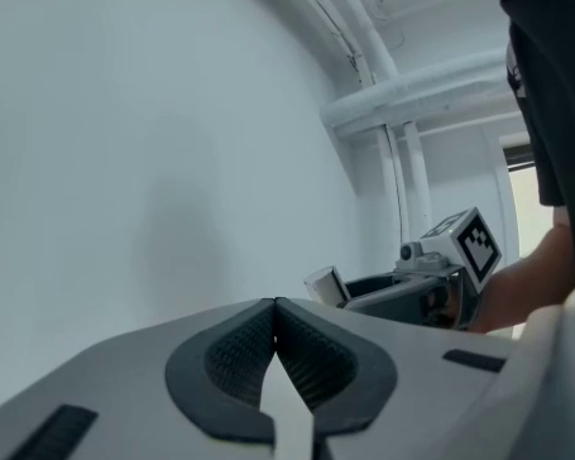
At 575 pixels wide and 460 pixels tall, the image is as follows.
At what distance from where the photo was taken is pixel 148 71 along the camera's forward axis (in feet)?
1.169

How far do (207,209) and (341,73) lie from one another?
5.813 feet

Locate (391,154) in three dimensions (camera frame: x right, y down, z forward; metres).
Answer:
(0.708, -0.498, 1.150)

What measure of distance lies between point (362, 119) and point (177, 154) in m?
1.185

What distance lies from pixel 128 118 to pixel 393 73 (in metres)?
1.310

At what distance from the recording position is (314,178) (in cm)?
99.3

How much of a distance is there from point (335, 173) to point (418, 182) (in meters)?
0.539

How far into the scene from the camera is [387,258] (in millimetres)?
1367

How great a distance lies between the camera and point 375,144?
4.615ft

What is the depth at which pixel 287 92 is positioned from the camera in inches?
34.09

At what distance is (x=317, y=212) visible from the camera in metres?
0.995

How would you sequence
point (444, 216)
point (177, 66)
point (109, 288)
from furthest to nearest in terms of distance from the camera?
point (444, 216) → point (177, 66) → point (109, 288)

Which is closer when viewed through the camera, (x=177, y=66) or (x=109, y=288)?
(x=109, y=288)

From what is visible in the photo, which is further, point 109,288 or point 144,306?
point 144,306

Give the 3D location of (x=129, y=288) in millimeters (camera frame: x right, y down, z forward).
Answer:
(-354, 141, 348)

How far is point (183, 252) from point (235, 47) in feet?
2.845

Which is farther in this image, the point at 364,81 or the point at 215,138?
the point at 364,81

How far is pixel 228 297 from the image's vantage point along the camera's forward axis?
556mm

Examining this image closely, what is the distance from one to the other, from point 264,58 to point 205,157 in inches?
27.17

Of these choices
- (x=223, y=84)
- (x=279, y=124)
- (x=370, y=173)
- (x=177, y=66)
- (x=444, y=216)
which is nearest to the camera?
(x=177, y=66)

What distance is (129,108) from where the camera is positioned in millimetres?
335

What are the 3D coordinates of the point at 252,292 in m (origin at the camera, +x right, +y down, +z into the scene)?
(-0.119, 0.215, 0.631)

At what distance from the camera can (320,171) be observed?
41.43 inches
